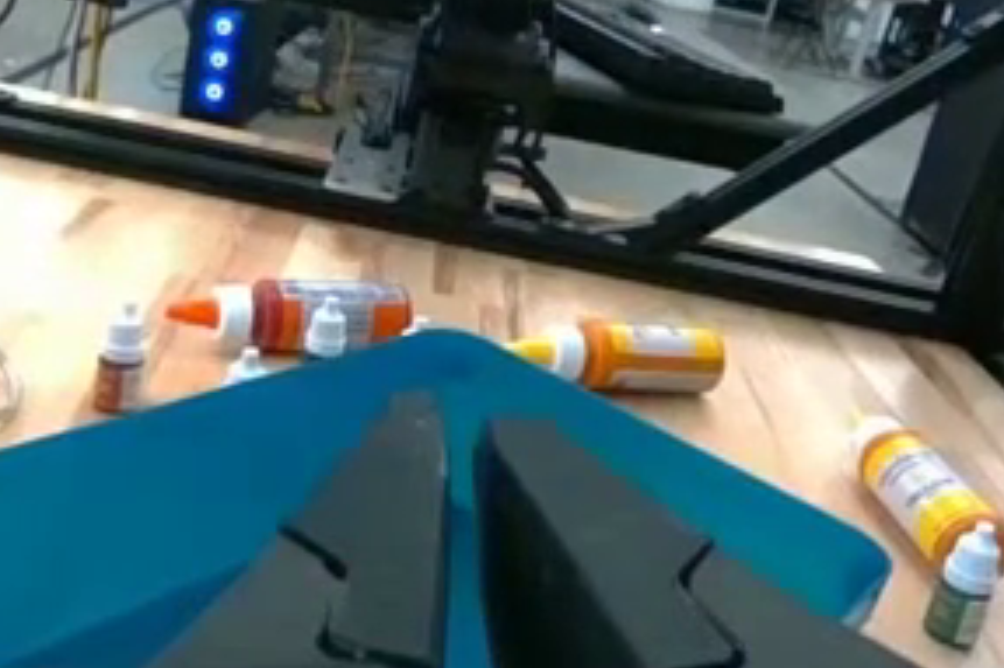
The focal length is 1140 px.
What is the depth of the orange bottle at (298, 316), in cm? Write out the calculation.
True size ≈ 13.0 cm
Edge pixels: (169, 316), (411, 316)
Size in pixels = 411 − 169 = 242 px
Depth = focal length × true size / size in pixels = 1140 × 13.0 / 242 = 61.2 cm
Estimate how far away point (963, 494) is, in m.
0.527
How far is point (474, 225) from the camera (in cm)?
85.5
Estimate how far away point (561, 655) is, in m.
0.076
